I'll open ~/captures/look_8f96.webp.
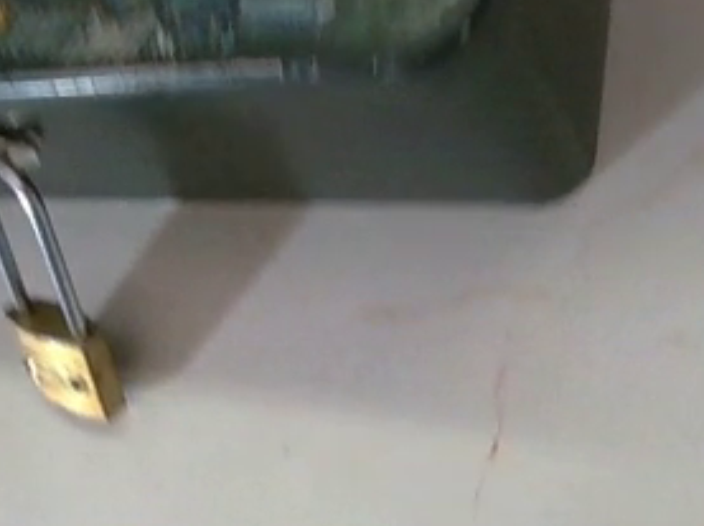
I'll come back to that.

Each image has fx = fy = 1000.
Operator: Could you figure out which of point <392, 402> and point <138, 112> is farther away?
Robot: Point <392, 402> is more distant.
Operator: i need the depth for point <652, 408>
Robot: Point <652, 408> sits about 20.4 centimetres away.
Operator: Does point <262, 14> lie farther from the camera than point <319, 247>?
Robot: no
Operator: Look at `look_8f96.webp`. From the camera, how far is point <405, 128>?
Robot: That's 17.4 centimetres.
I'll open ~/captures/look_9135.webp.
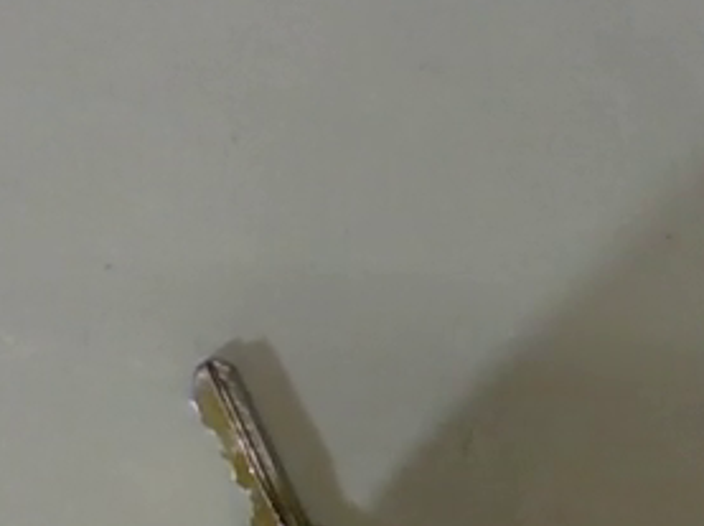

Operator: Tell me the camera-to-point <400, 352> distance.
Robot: It's about 8.6 centimetres away.
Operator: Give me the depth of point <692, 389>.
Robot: I'd estimate 8.3 centimetres.
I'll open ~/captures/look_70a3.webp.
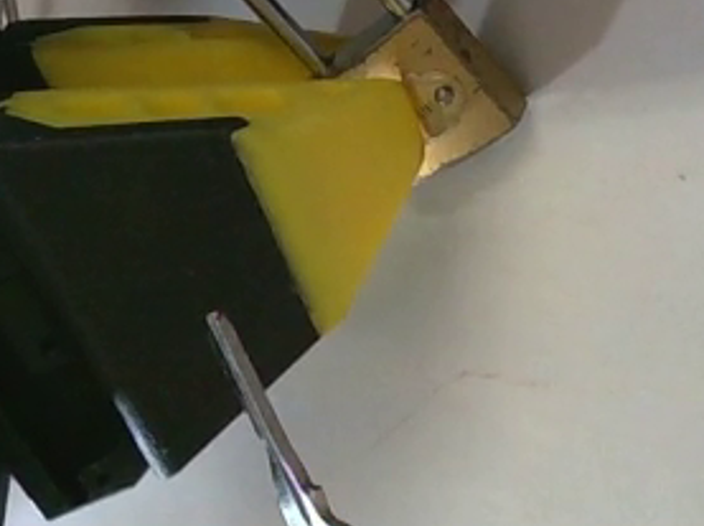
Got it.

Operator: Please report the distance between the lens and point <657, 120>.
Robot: I'd say 15.3 centimetres.
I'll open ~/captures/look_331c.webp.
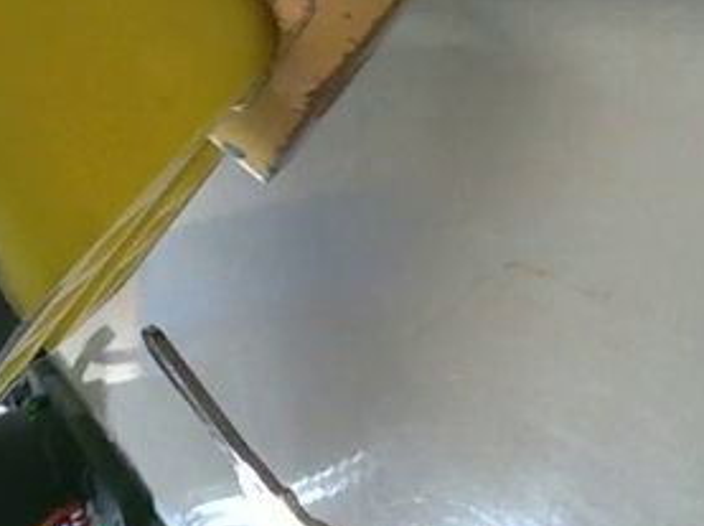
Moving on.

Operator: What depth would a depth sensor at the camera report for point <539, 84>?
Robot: The camera is 12.4 centimetres from point <539, 84>.
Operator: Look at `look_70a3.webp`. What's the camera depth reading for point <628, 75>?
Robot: It's roughly 15.7 centimetres from the lens.
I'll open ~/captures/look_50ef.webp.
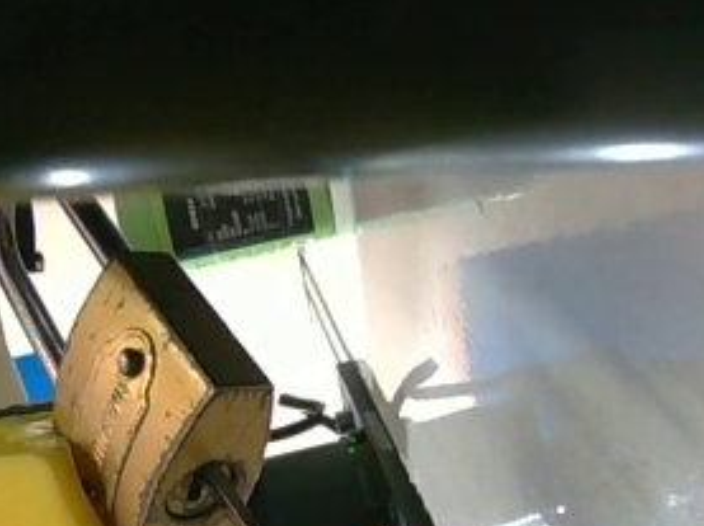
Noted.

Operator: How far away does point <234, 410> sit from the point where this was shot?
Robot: About 10.3 centimetres.
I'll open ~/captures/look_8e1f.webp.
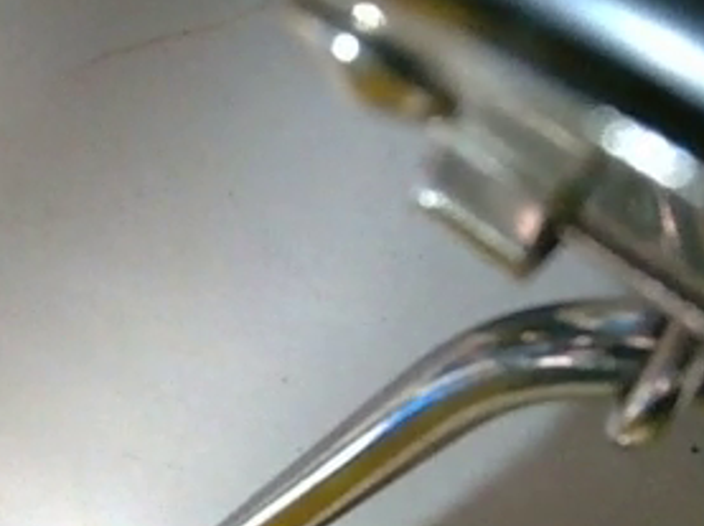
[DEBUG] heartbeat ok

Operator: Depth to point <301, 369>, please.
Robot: Approximately 10.8 centimetres.
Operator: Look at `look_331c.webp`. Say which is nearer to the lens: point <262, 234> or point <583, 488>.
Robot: That's point <583, 488>.
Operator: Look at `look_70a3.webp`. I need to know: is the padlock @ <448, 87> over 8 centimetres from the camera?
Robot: yes
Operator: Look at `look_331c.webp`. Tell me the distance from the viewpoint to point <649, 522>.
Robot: The camera is 12.2 centimetres from point <649, 522>.
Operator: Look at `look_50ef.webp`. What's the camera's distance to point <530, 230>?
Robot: Roughly 19.6 centimetres from the viewpoint.
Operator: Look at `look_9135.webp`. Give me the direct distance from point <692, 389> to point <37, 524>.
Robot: 6.2 centimetres
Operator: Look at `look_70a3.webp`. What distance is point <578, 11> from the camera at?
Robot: About 16.4 centimetres from the camera.
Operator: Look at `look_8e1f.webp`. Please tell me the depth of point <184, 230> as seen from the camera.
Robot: Its depth is about 11.5 centimetres.
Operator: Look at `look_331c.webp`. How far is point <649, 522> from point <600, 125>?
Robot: ~4.9 centimetres
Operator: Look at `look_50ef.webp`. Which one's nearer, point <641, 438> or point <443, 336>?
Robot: Point <641, 438> is closer.
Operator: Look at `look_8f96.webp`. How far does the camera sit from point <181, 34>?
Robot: 16.6 centimetres, roughly.
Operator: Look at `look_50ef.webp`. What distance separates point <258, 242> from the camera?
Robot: Maybe 51.1 centimetres.
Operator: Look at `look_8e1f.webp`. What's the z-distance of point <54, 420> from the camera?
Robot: I'd say 11.9 centimetres.
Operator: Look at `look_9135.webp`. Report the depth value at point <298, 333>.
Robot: Its depth is about 8.7 centimetres.
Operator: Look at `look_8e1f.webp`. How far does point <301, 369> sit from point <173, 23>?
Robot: Roughly 4.3 centimetres.
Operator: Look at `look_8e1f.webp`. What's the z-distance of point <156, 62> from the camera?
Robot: Its depth is about 11.8 centimetres.
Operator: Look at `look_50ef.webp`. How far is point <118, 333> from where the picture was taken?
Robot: 11.2 centimetres.
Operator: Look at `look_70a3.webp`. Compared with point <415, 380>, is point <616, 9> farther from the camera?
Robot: no
